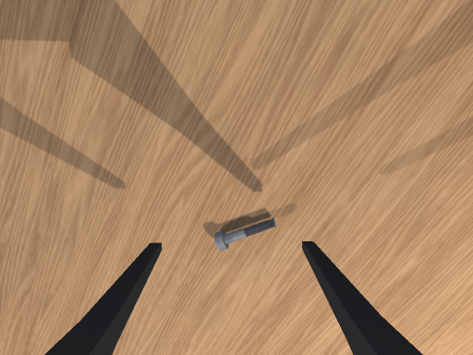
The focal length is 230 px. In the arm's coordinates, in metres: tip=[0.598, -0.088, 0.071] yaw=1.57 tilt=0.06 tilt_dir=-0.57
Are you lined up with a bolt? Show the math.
Bolt: pixel (242, 233)
Going straight down, the gripper lands at: (233, 216)
Gap right in the image ≈ 0.007 m
Gap up in the image ≈ -0.009 m
Image right, in the arm's axes = (cos(yaw), sin(yaw)) = (cos(1.57), sin(1.57)) = (0.001, 1.000)
Image up, in the arm's axes = (-sin(yaw), cos(yaw)) = (-1.000, 0.001)
Move = gap right × image right + gap up × image up = 0.007 × (0.001, 1.000) + (-0.009) × (-1.000, 0.001) = (0.009, 0.007) m
Goal = tip + move = (0.598, -0.088) + (0.009, 0.007) = (0.607, -0.081) m
Distance to move = √(0.009² + 0.007²) = 0.011 m
Lined up (within 0.02 m)? 0.011 < 0.02, so yes
